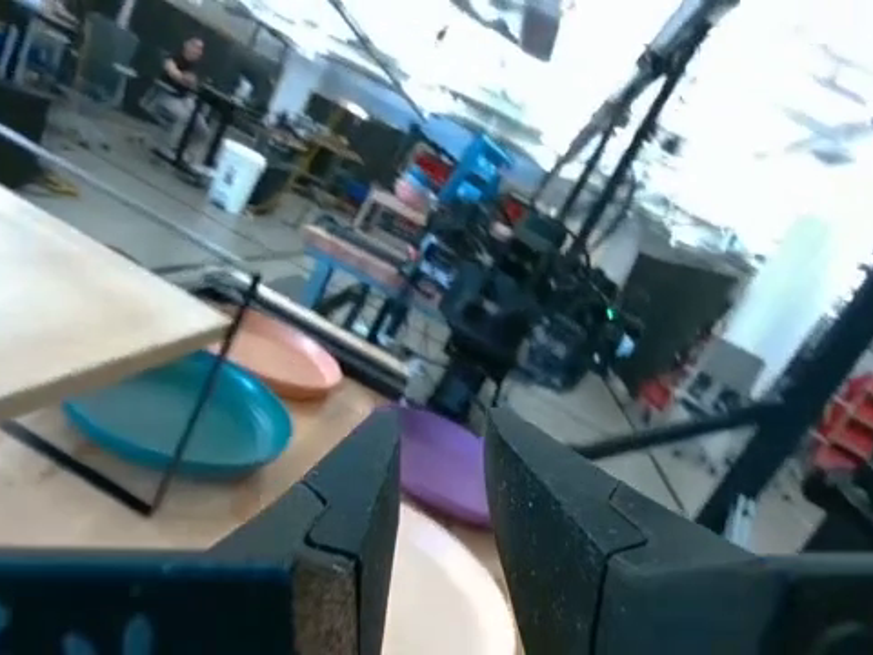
### does the gripper need to shift left to line up with the blue plate @ (130, 417)
yes

### how far do the fingers have to go forward to get to the blue plate @ (130, 417)
Use m. Reply in plain English.
Roughly 0.315 m ahead of the tips.

